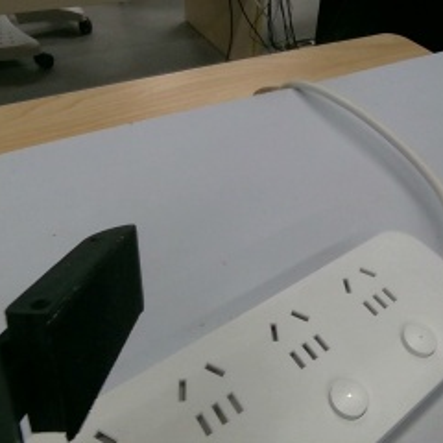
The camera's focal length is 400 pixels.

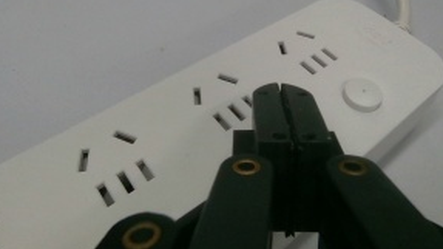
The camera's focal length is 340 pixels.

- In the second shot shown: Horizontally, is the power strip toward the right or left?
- Left.
